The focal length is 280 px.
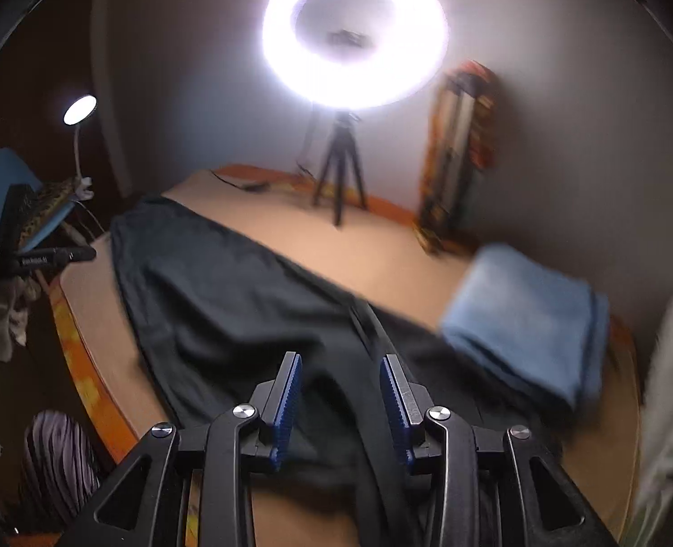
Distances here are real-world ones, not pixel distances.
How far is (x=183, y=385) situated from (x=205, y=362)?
0.132ft

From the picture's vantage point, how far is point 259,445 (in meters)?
0.065

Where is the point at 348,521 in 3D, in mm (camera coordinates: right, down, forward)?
(11, 227, 182)

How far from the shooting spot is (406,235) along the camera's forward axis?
0.515 m

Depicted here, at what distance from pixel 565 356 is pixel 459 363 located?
0.171 m

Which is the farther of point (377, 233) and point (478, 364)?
point (377, 233)

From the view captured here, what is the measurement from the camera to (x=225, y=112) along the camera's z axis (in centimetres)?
65.6

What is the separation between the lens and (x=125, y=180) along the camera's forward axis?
4.556ft

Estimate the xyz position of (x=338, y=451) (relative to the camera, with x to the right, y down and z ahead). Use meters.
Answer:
(0.001, 0.151, 0.206)

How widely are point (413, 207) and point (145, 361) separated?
563 millimetres

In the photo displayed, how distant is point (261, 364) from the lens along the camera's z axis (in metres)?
0.292

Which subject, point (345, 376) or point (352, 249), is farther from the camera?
point (352, 249)

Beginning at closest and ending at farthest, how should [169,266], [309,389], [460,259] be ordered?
[309,389], [169,266], [460,259]

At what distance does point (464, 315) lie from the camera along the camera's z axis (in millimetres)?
329

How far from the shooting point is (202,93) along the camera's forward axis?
647 millimetres

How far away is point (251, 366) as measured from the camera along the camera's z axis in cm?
29.3

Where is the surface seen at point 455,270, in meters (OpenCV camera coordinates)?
(0.202, -0.006, 0.448)

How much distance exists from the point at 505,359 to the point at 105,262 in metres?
0.687

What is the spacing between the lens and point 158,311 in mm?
342

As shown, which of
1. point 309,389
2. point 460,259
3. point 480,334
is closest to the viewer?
point 309,389

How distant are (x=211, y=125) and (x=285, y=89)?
32.6 cm

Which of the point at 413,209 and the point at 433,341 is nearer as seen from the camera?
the point at 433,341

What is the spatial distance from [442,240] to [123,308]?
0.558 metres
